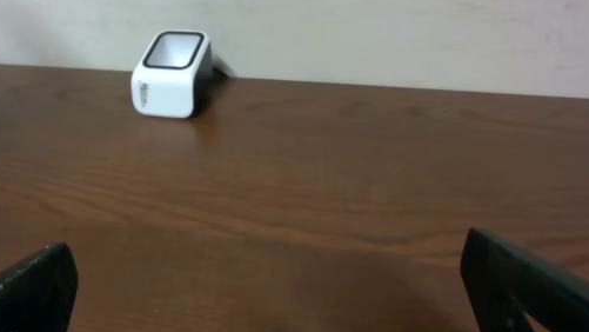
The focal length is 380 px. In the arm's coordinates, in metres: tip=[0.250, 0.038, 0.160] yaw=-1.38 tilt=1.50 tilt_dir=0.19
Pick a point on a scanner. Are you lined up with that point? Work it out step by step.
Scanner: pixel (172, 74)
Going straight down, the gripper lands: below the picture
Gap right in the picture: about -0.122 m
Gap up in the picture: about 0.403 m
Picture right, in the arm's axes = (cos(yaw), sin(yaw)) = (cos(-1.38), sin(-1.38)) = (0.190, -0.982)
Picture up, in the arm's axes = (-sin(yaw), cos(yaw)) = (0.982, 0.190)
Move = gap right * picture right + gap up * picture up = -0.122 * (0.190, -0.982) + 0.403 * (0.982, 0.190) = (0.373, 0.196) m
New position = tip + move = (0.250, 0.038) + (0.373, 0.196) = (0.623, 0.234) m
Distance to move = sqrt(0.373^2 + 0.196^2) = 0.421 m
Lined up (within 0.02 m)? 0.421 >= 0.02, so no
